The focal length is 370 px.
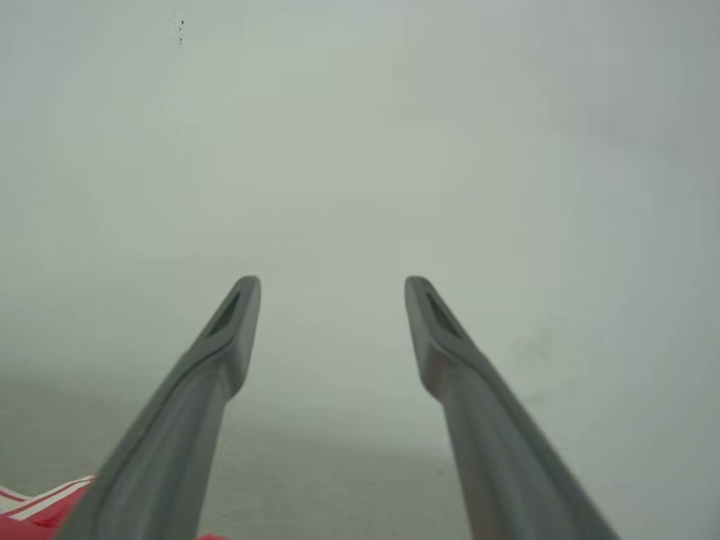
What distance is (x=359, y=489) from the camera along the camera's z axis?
1.136 feet

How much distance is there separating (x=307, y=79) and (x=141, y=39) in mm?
269

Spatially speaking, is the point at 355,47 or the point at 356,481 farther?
the point at 355,47

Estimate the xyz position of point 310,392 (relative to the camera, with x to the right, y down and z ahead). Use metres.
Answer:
(-0.069, 0.169, 0.501)

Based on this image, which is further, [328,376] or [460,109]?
[328,376]

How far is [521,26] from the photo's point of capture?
42.6 cm

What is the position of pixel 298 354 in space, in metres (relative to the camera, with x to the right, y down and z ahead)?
(-0.083, 0.113, 0.486)

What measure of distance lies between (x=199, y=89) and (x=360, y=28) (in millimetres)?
208

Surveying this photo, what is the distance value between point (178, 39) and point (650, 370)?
0.759m

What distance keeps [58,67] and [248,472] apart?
1.881 ft

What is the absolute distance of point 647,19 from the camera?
42.1cm

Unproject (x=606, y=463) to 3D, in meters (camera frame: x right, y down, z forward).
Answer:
(0.357, 0.282, 0.548)

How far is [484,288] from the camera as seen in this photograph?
1.549ft

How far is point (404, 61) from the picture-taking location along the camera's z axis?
427 mm

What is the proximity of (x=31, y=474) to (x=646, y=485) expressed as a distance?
77.0 centimetres

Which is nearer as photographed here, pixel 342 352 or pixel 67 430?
pixel 67 430

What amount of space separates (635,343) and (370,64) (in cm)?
48.7

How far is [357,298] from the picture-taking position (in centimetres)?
47.1

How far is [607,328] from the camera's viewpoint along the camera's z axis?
49.0cm

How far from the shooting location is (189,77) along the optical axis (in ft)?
1.402

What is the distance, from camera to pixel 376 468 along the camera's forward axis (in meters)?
0.376
